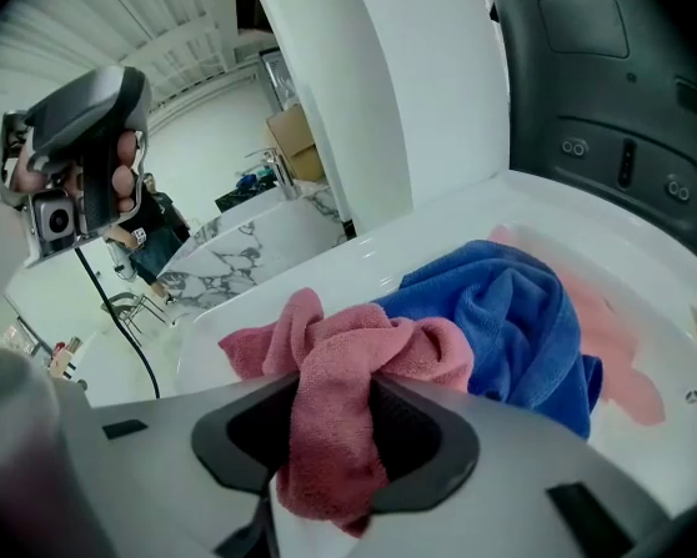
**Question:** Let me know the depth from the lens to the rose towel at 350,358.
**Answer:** ~3.6 in

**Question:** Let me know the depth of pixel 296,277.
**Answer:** ~6.7 in

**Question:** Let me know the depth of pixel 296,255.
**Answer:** ~16.9 in

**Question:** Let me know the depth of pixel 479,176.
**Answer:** ~8.5 in

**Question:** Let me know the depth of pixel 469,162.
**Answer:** ~7.8 in

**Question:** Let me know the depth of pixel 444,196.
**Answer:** ~8.2 in

